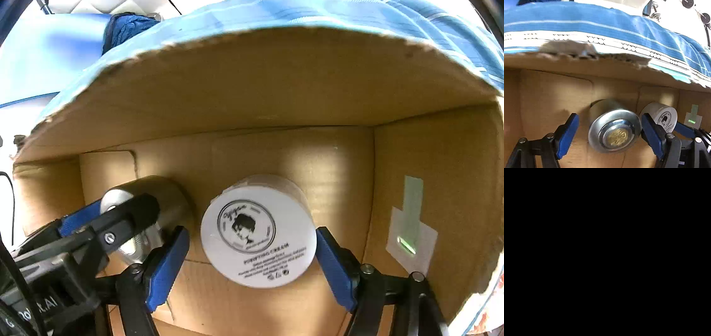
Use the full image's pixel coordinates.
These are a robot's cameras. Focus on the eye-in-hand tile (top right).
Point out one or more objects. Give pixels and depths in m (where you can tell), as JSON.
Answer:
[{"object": "open cardboard box", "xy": [540, 93], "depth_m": 0.129}, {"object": "silver metal tin", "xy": [614, 129], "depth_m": 0.109}, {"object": "blue striped bedsheet", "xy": [591, 21]}]

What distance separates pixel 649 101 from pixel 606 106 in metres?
0.091

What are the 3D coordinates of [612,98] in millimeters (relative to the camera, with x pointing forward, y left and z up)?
(158, -7, -22)

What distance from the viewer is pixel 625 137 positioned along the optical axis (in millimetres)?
113

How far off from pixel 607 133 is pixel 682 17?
1913 millimetres

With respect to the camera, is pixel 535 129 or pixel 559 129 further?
pixel 535 129

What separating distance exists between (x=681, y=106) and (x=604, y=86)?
177mm

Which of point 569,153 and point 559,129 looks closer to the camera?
point 559,129

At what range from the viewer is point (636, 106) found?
171 mm

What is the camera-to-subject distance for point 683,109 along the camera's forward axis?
0.181 meters

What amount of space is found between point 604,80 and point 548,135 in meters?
0.106

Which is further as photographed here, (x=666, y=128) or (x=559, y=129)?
(x=666, y=128)

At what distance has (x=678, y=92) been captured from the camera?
196 mm

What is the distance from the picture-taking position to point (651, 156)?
198mm

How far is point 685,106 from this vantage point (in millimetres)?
176

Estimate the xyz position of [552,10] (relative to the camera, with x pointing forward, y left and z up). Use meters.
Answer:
(0.115, 0.084, 0.112)

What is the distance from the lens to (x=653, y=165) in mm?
205

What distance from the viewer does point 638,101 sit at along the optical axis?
17.1 cm
